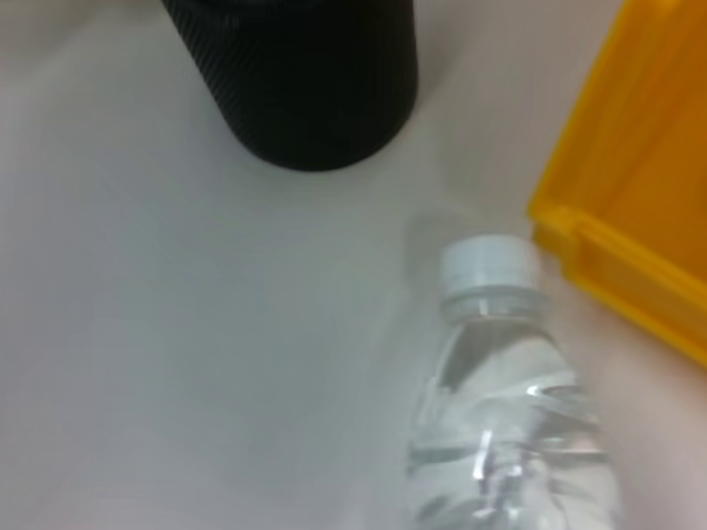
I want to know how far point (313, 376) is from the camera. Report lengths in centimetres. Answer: Around 28 cm.
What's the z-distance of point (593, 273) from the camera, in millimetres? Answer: Around 251 mm.
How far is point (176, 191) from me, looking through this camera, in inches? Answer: Around 12 in.
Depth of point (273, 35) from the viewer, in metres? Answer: Around 0.23 m.
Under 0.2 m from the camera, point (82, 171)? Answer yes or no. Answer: No.
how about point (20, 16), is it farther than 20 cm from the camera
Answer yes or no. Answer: Yes.
